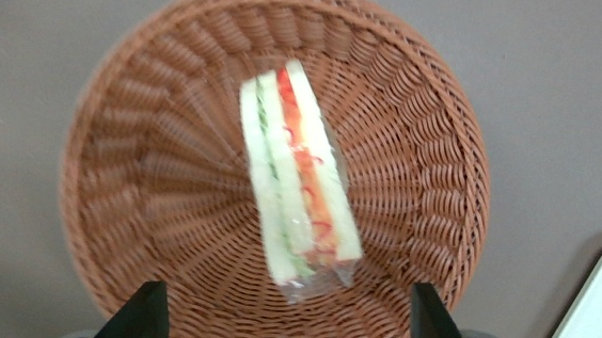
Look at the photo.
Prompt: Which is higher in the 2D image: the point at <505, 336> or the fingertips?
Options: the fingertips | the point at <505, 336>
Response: the fingertips

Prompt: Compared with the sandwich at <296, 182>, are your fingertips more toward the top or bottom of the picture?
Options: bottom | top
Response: bottom

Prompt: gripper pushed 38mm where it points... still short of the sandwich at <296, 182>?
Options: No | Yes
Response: Yes

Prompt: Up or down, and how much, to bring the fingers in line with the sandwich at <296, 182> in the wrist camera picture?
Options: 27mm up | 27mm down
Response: 27mm up

